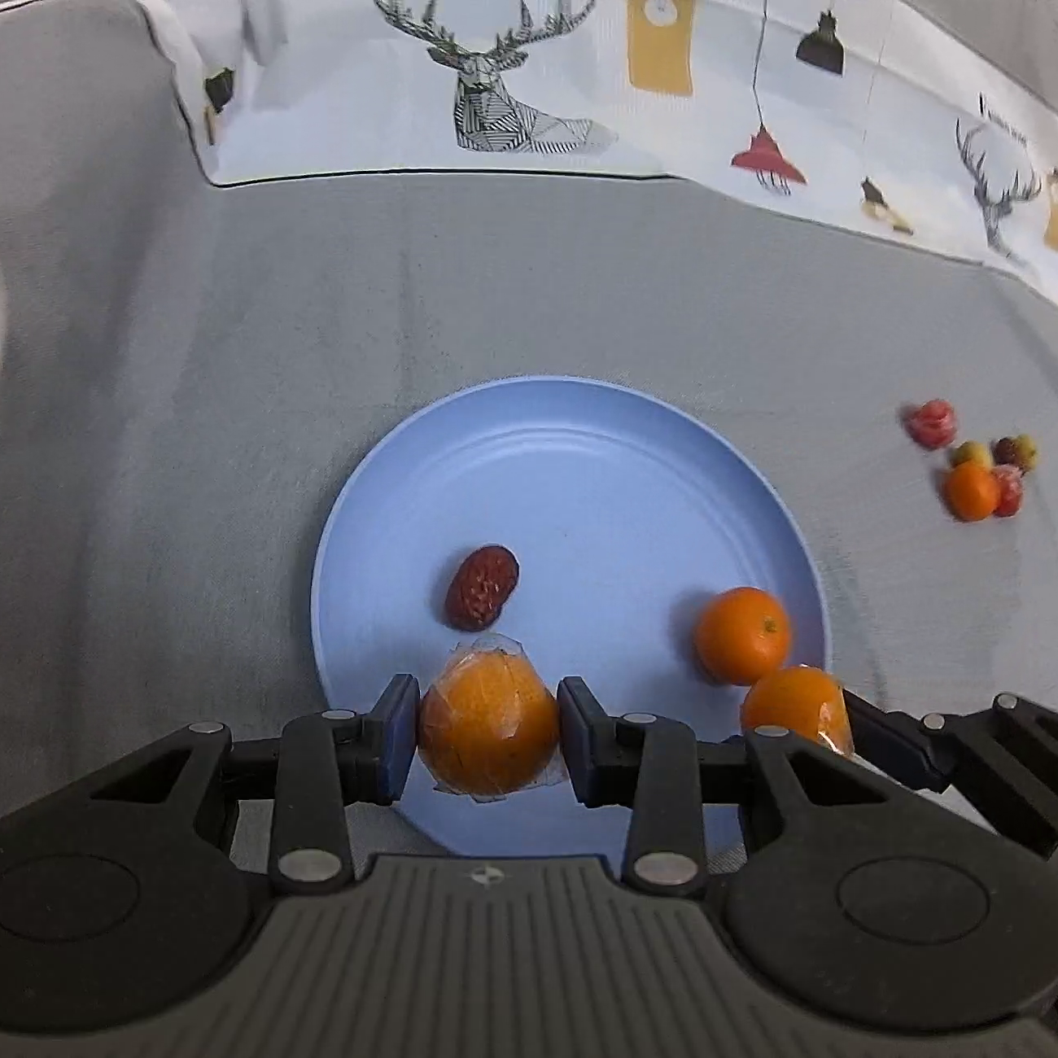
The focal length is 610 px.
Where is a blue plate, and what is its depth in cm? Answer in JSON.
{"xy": [592, 456], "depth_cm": 25.3}
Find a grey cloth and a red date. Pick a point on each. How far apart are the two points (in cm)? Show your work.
Grey cloth: pixel (185, 408), depth ≈ 25.0 cm
Red date: pixel (482, 588), depth ≈ 21.3 cm
Gap across the image ≈ 15.9 cm
Depth gap = 25.0 - 21.3 = 3.7 cm
Total distance = √(gap across the image² + depth gap²) = √(15.9² + 3.7²) = 16.3 cm
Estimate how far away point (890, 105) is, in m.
0.388
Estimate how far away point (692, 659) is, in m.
0.224
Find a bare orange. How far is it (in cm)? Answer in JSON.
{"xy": [742, 636], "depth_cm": 21.0}
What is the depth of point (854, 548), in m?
0.263
